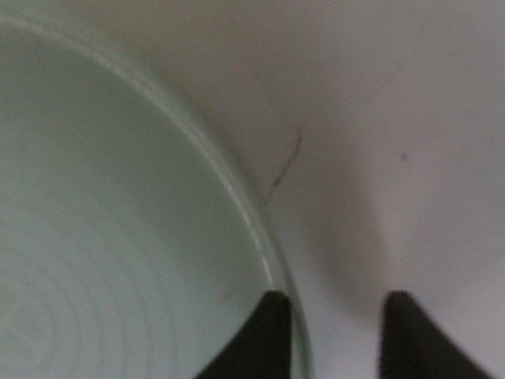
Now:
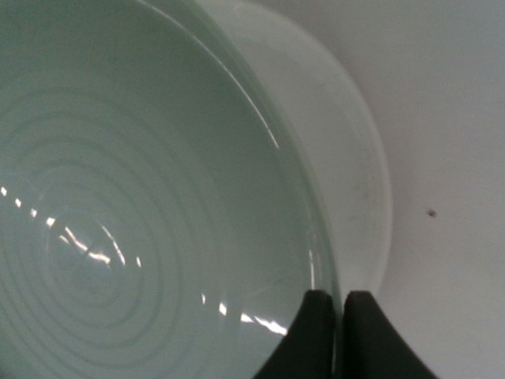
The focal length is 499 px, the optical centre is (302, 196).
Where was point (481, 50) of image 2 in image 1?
out of view
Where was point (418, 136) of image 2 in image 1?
out of view
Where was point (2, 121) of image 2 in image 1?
out of view
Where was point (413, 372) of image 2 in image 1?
on the gripper
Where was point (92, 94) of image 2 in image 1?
out of view
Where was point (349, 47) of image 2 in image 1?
out of view
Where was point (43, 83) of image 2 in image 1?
out of view
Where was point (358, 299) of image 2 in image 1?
on the gripper
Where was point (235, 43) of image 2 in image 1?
out of view
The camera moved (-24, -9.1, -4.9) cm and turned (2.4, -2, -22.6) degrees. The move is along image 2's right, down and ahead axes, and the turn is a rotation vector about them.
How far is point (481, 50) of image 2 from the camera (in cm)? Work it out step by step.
In image 1: out of view, so can't triangulate
Estimated depth ≈ 20.6 cm
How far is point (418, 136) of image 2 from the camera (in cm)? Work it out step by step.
In image 1: out of view, so can't triangulate
Estimated depth ≈ 21.5 cm
